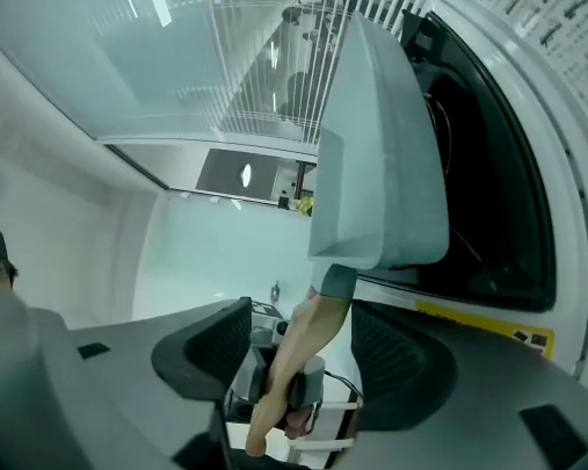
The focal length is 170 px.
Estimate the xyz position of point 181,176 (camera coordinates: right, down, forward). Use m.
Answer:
(-1.283, -0.635, 1.721)

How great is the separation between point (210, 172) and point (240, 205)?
81.3cm

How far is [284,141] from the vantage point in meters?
0.701

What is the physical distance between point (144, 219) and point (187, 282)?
0.946 metres

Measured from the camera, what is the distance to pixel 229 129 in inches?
25.77

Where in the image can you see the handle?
[317,318]

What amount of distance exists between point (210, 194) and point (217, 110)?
4.092 ft

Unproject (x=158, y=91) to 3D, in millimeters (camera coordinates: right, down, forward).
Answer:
(-515, -523, 429)

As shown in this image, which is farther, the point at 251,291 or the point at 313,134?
the point at 251,291

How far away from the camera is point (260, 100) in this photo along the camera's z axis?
49.9cm

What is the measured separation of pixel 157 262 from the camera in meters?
1.603

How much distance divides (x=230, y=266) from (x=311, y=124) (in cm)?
143.4

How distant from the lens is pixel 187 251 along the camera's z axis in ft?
5.286

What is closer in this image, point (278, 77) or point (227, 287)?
point (278, 77)

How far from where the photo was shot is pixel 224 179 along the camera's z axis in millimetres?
2101

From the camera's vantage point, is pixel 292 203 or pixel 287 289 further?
pixel 287 289

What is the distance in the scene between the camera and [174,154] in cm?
169.2

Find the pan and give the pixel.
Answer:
(375, 160)

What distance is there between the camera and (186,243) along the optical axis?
1615 mm
